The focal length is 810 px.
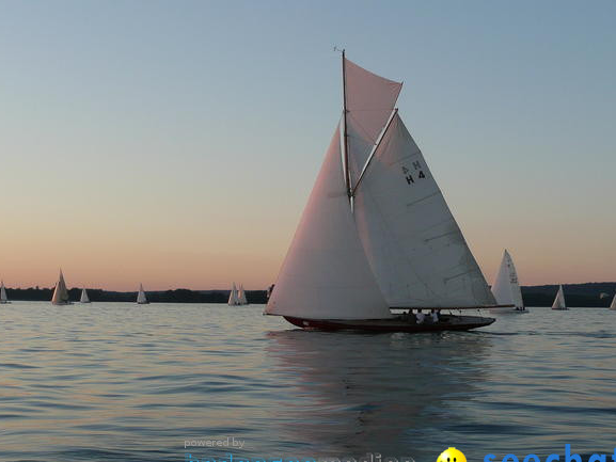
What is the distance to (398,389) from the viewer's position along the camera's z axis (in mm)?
25051

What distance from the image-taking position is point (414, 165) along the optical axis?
60.3 metres

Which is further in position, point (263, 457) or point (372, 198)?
point (372, 198)

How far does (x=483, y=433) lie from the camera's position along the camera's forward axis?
17030 mm

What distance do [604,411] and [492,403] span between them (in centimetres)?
284

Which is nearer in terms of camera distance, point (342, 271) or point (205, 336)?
point (342, 271)

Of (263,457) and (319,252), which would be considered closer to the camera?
(263,457)

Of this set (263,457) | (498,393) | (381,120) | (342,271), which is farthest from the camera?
(381,120)

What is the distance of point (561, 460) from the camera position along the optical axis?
14.5 m

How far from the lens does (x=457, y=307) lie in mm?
60052

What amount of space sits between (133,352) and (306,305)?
1426cm

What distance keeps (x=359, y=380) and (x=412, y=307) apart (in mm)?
31877

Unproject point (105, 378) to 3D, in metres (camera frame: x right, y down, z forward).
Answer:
(-7.14, 5.18, 28.75)

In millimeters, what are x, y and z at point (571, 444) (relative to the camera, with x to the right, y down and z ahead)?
(5180, 4193, 16040)

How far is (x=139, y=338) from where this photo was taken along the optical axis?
57.7m

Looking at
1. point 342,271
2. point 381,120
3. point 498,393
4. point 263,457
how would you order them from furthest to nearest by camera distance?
point 381,120 > point 342,271 > point 498,393 > point 263,457

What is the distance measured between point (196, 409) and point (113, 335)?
144 ft

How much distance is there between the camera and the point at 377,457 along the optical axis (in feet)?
47.0

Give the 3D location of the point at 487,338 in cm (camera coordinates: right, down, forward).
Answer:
(1291, 776, 5863)

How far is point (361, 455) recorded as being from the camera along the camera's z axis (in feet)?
47.8

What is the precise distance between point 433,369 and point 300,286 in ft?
72.4

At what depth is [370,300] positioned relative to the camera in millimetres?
53610

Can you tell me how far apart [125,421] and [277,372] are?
1267cm
